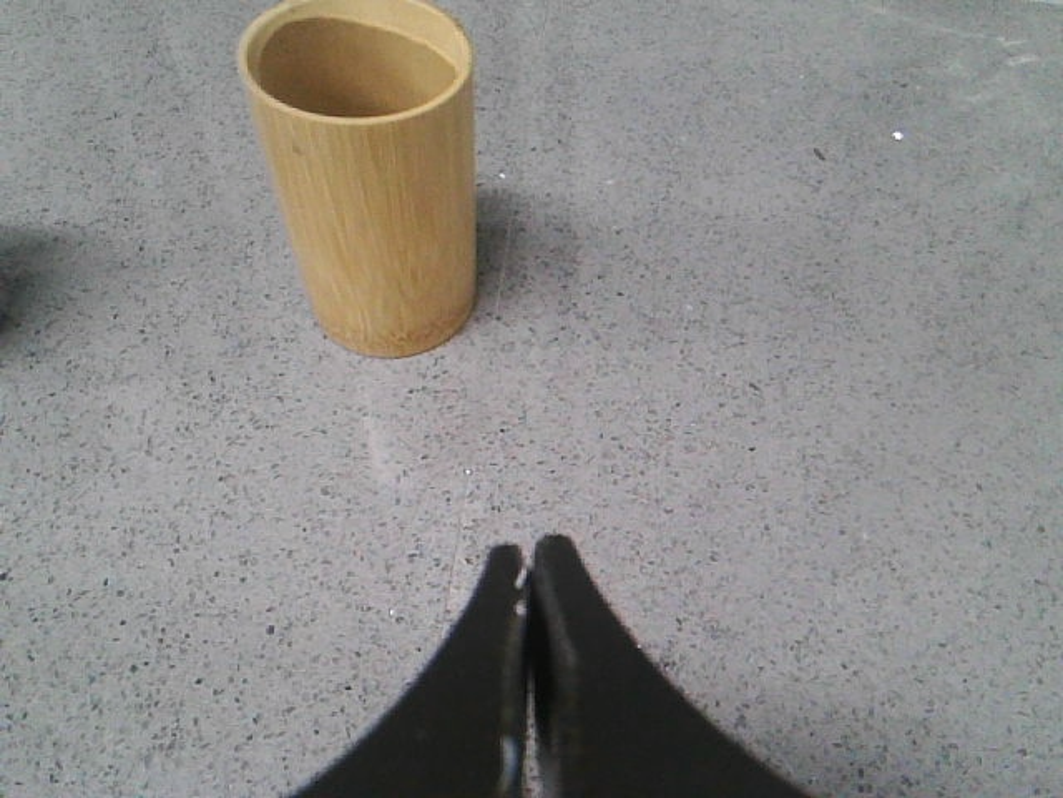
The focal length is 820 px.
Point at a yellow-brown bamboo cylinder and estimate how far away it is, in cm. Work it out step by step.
Position in the image: (359, 83)
Endpoints: (275, 179), (474, 176)
Span in pixels = √((474 - 275)² + (179 - 176)²) = 199 px
Real span ≈ 7.6 cm
Depth = focal length · real span / span in pixels = 820 · 7.6 / 199 = 31.3 cm
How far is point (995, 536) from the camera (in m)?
0.335
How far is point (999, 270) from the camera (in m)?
0.423
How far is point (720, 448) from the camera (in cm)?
35.4
